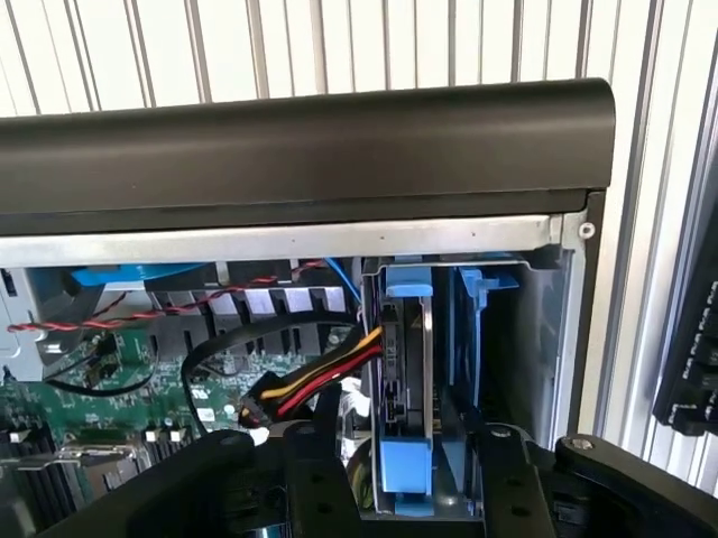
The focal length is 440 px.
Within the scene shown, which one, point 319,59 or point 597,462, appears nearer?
point 597,462

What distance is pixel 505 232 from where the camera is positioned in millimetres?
136

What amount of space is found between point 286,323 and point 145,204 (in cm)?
10.4

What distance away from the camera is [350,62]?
284 millimetres

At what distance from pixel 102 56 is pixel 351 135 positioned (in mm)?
259

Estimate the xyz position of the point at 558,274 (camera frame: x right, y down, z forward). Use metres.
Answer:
(0.072, 0.000, 0.159)

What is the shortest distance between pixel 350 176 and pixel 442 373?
0.123m

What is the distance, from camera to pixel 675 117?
0.924 feet

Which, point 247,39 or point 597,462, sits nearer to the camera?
point 597,462

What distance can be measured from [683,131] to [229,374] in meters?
0.358

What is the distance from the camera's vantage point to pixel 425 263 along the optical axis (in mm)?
156

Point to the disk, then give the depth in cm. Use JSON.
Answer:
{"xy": [406, 380], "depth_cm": 17.7}

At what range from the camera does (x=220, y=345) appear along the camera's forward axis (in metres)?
0.235

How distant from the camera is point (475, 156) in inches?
5.07

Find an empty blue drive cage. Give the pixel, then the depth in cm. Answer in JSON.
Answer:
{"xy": [470, 336], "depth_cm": 19.7}

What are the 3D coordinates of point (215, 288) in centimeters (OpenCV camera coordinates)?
(-7.1, 0.7, 22.1)

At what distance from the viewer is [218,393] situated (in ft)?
1.141

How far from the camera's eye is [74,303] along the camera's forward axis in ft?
0.627
